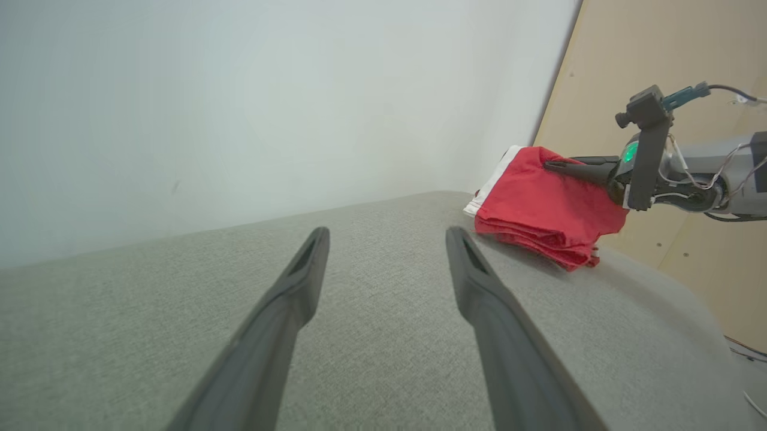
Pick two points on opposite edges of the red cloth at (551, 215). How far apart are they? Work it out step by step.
Real size ≈ 13.2 cm
Endpoints: (498, 179), (594, 245)
Size in the image = √((594 − 498)² + (245 − 179)²) = 116 px
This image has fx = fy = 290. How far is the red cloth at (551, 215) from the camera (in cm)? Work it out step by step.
Depth = focal length × real size ÷ size in the image = 290 × 13.2 ÷ 116 = 33.0 cm
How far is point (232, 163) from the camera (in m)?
0.415
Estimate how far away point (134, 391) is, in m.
0.123
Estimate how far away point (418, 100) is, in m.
0.619
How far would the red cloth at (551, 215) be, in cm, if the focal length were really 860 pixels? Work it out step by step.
Depth = focal length × real size ÷ size in the image = 860 × 13.2 ÷ 116 = 97.9 cm
